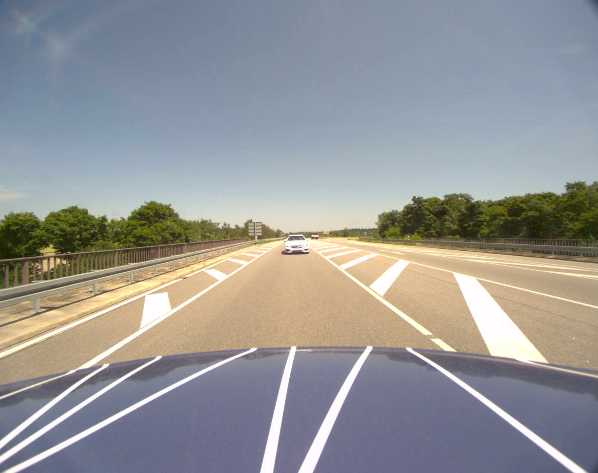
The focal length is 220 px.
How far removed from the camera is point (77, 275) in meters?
6.23

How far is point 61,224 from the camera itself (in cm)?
3379

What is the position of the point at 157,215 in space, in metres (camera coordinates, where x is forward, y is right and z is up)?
(35.55, -22.90, 3.38)

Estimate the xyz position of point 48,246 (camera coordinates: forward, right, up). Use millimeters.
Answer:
(37474, -42931, -1743)

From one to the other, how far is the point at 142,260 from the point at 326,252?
1241cm

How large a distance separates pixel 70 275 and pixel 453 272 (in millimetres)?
12740

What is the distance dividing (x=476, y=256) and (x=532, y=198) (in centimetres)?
3669

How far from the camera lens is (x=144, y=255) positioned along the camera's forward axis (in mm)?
9164

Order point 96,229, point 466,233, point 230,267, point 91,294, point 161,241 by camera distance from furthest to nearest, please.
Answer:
point 96,229 → point 161,241 → point 466,233 → point 230,267 → point 91,294

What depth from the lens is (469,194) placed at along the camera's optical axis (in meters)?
39.7

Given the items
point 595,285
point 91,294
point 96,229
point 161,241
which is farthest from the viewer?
point 96,229

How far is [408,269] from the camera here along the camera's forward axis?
991 cm

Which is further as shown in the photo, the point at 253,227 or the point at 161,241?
the point at 253,227

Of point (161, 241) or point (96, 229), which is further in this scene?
point (96, 229)

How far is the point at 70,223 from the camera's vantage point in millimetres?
33968

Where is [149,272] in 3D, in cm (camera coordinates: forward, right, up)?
(750, -507, -122)

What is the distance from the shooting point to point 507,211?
156ft

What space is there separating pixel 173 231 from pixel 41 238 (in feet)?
62.1

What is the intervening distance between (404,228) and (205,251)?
129 feet

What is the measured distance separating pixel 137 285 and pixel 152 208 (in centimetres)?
3410

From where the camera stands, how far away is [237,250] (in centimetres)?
2233

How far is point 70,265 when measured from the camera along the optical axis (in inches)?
237

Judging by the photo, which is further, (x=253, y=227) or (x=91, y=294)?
(x=253, y=227)
